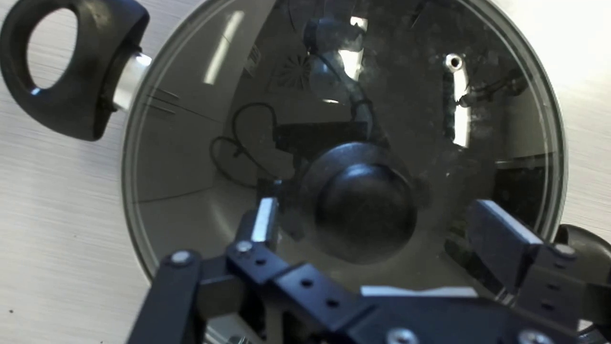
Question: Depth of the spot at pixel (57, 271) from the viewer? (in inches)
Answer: 12.3

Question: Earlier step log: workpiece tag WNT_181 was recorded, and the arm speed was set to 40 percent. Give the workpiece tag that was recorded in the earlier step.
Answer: WNT_181

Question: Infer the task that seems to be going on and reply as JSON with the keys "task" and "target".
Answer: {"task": "possibly reaching to grasp and lift", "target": "the knob on the glass lid"}

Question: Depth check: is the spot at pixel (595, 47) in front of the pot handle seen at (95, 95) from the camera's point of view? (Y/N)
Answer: N

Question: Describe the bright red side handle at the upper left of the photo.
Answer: The side handle at the upper left is black, not red, and it is a loop with an opening in the middle.

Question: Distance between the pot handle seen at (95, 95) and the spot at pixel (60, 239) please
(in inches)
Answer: 7.2

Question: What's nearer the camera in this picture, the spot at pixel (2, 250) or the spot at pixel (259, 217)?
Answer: spot at pixel (259, 217)

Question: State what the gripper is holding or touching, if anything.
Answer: The gripper does not seem to be holding anything; its open fingers are over the cookware.

